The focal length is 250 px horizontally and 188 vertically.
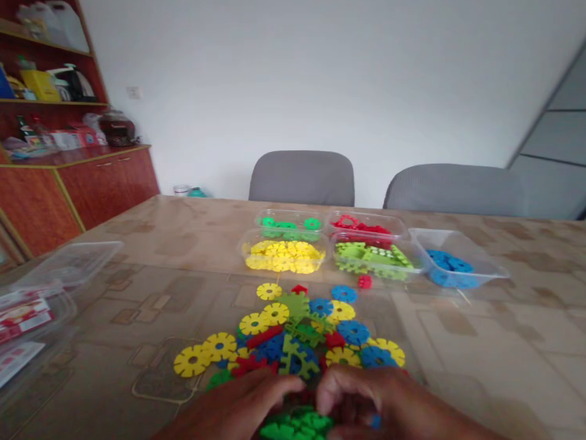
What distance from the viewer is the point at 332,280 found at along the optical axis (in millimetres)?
449

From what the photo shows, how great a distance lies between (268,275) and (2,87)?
60.92 inches

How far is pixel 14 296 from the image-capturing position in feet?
1.17

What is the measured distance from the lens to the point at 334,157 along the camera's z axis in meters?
0.92

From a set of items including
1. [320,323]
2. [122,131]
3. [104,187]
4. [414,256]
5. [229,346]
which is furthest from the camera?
[122,131]

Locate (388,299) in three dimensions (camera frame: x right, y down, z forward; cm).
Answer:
(14.7, 16.3, 41.8)

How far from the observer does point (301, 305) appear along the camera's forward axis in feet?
1.21

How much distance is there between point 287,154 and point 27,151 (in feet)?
4.40

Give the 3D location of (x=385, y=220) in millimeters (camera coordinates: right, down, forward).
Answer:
(214, -3, 600)

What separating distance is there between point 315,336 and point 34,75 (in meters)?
1.90

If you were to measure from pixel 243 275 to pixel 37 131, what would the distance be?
170.1 cm

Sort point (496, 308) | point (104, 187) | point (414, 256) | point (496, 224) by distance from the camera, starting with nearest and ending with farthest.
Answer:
1. point (496, 308)
2. point (414, 256)
3. point (496, 224)
4. point (104, 187)

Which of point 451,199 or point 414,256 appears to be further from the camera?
point 451,199

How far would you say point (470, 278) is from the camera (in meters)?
0.46

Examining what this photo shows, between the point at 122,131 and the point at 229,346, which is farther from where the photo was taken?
the point at 122,131

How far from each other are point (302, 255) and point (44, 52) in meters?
1.84

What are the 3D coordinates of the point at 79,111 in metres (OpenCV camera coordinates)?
(-1.341, -0.905, 1.385)

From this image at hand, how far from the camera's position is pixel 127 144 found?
1.55 meters

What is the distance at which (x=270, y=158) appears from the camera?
0.95 meters

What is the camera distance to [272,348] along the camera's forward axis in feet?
1.03

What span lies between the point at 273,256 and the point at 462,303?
1.023ft

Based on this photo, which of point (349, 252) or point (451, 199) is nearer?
point (349, 252)

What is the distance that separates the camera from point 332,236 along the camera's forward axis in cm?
50.4
